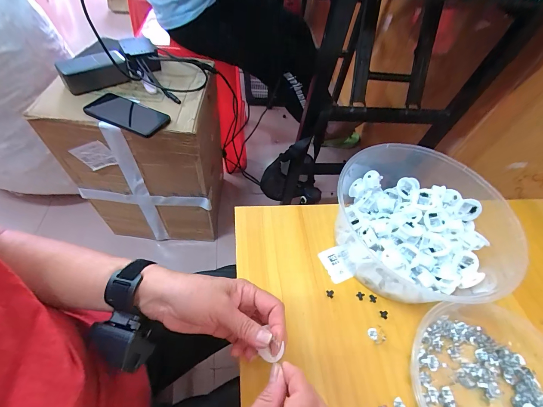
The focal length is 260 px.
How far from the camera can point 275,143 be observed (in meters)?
1.277

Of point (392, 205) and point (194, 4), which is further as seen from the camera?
point (194, 4)

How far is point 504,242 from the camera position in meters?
0.337

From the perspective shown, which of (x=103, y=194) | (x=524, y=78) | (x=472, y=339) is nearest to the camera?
(x=472, y=339)

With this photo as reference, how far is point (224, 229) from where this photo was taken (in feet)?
3.239

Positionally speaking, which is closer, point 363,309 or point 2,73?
point 363,309

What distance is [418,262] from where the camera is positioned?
0.354 metres

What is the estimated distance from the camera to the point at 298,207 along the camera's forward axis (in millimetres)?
424

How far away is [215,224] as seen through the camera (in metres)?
0.974

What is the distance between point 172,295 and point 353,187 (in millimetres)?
298

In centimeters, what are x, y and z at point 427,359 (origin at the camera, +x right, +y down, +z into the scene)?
(18.7, 18.7, 31.8)

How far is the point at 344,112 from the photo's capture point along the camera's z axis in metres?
0.601

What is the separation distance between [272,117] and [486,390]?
1299 mm

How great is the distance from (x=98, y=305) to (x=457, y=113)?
0.809 meters

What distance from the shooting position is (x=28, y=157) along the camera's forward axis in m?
0.747

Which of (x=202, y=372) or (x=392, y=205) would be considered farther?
(x=202, y=372)

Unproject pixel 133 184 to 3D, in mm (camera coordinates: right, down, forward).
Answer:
(-351, -49, 672)

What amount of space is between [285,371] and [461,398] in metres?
0.235

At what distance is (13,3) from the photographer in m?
0.569

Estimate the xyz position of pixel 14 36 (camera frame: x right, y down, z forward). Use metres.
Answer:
(-0.547, -0.356, 0.562)

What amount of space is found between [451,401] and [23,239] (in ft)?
1.640

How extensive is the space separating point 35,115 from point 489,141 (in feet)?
3.284

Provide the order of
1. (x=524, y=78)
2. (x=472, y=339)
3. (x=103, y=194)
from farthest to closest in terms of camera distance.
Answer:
(x=103, y=194)
(x=524, y=78)
(x=472, y=339)
